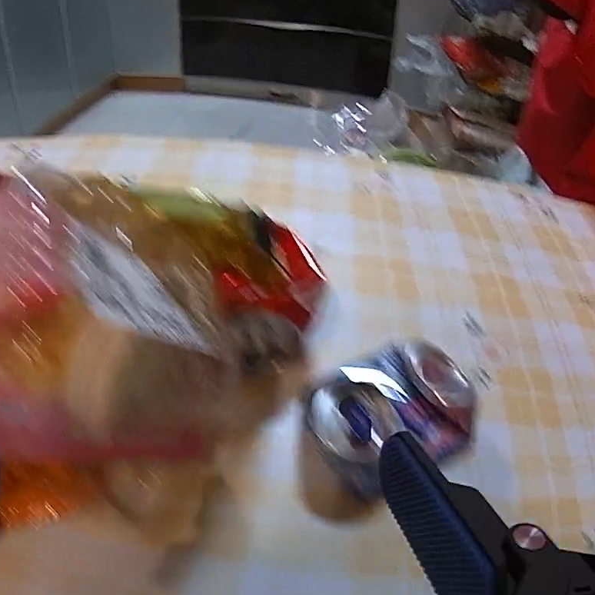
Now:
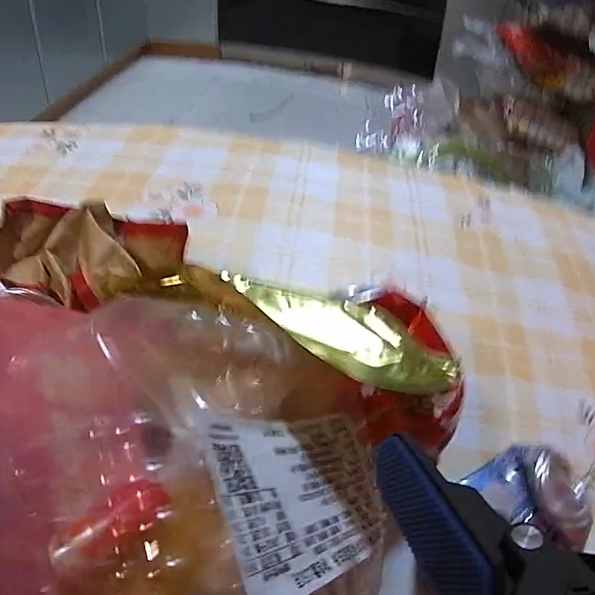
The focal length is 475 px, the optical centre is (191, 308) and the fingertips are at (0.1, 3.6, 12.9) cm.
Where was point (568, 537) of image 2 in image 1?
[450, 417]
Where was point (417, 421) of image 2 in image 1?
[279, 304]
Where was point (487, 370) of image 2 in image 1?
[371, 292]
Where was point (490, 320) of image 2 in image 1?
[378, 258]
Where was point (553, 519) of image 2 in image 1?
[430, 397]
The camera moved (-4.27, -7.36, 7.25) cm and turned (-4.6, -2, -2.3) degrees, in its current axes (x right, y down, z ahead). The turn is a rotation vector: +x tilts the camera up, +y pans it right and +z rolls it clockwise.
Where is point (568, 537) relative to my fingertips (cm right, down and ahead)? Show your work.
In image 1: (450, 417)
Lens distortion: too large to triangulate
Depth ≈ 16.9 cm
Right of the camera ≈ 20.1 cm
Down from the camera ≈ 12.2 cm
Offset = (right, down, depth) − fingertips = (20.1, 12.2, 16.9) − (0.1, 3.6, 12.9) = (20.0, 8.6, 4.0) cm
If I closed now, would that point be between the fingertips? no
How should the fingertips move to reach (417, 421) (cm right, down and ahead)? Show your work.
In image 1: (279, 304)
Lens distortion: too large to triangulate
Depth ≈ 18.2 cm
Right of the camera ≈ 9.6 cm
Down from the camera ≈ 4.8 cm
Offset = (right, down, depth) − fingertips = (9.6, 4.8, 18.2) − (0.1, 3.6, 12.9) = (9.5, 1.2, 5.3) cm
If I closed now, would that point be between the fingertips? no
